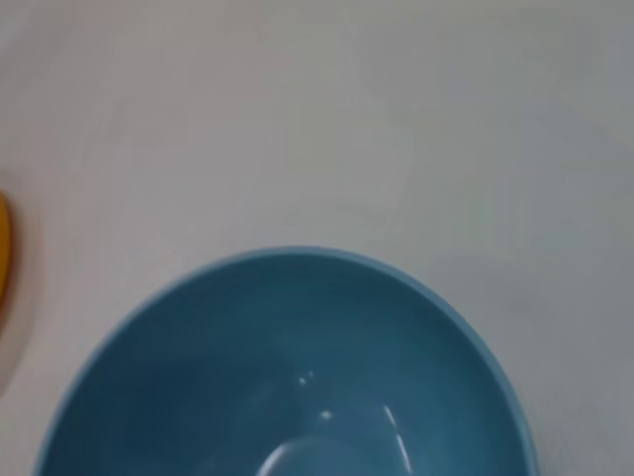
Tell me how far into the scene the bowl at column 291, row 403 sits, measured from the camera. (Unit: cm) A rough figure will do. 25 cm.
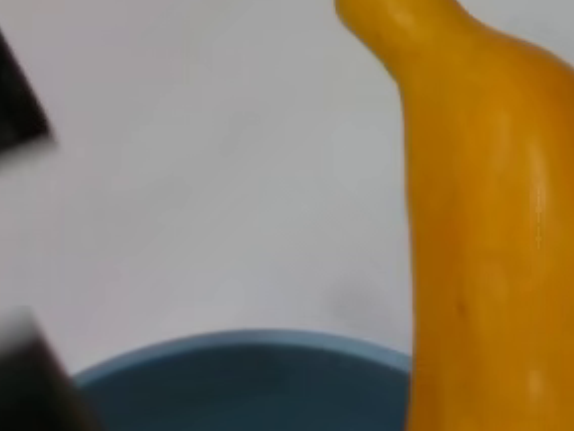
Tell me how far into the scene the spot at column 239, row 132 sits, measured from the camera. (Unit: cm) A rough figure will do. 39 cm.
